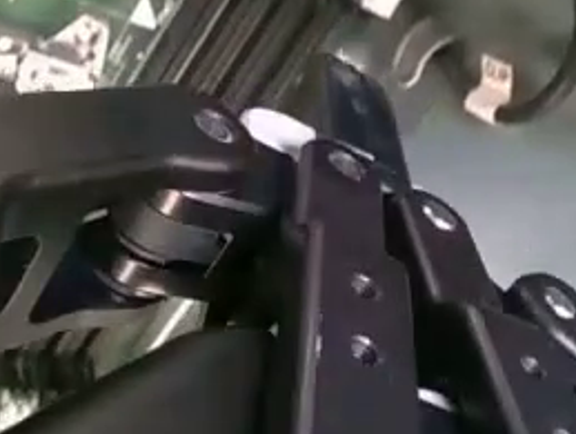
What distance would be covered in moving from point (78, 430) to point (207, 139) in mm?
47

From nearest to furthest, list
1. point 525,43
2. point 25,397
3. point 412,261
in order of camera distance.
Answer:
point 412,261 → point 525,43 → point 25,397

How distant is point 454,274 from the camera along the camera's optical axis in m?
0.108

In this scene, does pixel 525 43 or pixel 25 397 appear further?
pixel 25 397

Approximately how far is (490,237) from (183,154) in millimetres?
100

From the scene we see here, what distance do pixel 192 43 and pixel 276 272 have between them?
0.111m

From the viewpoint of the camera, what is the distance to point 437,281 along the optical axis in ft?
0.343

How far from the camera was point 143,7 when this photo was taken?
188mm

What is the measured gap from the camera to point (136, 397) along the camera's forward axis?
7.6 centimetres

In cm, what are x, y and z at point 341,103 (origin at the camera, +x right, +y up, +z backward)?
(0.9, 1.8, -14.1)

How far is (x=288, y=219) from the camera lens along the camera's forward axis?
4.13 inches

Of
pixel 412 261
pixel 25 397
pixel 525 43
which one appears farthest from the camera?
pixel 25 397

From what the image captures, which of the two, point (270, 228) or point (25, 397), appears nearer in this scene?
point (270, 228)

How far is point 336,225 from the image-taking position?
0.333 feet

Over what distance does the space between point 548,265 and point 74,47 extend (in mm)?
109

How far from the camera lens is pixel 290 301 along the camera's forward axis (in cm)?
8.9

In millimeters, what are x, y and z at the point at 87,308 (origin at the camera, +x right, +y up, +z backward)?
(-23, -10, -104)

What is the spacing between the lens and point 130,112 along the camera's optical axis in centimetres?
10.4

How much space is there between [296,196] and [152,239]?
1.8 cm

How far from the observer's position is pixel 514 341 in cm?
9.4

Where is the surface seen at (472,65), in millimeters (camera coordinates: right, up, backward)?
(41, 33, -192)

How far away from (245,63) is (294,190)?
0.346 feet
